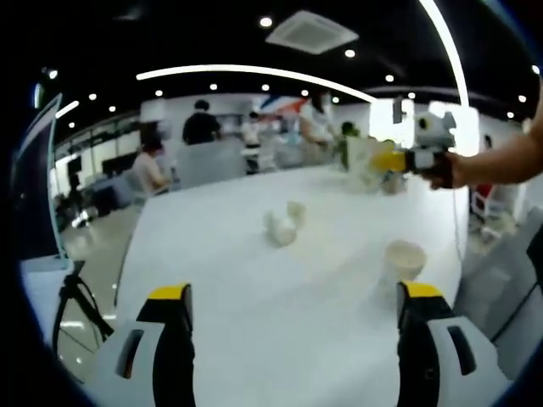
Camera-to-point (321,67) range?
Roughly 347.0 cm.

I need to know if point (293,75) is closer than 150 cm to the camera.
no

How far into the scene is point (305,196), counting from the camera?
It's about 78.6 cm away.

How much farther into the scene does point (325,232) lie than point (198,348)?
By about 31.9 cm.

Which is the more faraway one, point (176,210) or point (173,235)?
Probably point (176,210).

What distance separates point (325,232) from point (176,210)?
Roughly 59.3 cm.

